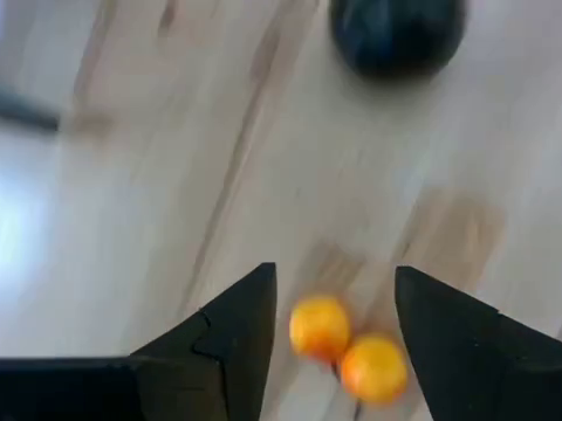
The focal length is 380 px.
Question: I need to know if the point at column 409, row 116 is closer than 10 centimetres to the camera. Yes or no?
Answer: No

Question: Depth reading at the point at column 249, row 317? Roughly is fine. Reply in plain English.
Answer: The estimated depth of the point at column 249, row 317 from the camera is 7 centimetres.

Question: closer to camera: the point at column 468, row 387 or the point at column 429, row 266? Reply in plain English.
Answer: Comparing how far the point at column 468, row 387 and the point at column 429, row 266 are from the camera, the nearer is the point at column 468, row 387.

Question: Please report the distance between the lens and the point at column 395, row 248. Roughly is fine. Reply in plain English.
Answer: The distance between the lens and the point at column 395, row 248 is 19 centimetres.

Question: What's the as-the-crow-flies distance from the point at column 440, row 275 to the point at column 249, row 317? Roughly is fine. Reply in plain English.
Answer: The vector from the point at column 440, row 275 to the point at column 249, row 317 has a length of 14 centimetres.

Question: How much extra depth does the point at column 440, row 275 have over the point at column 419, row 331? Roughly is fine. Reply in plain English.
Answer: The point at column 440, row 275 is more remote from the camera than the point at column 419, row 331 by 10 centimetres.

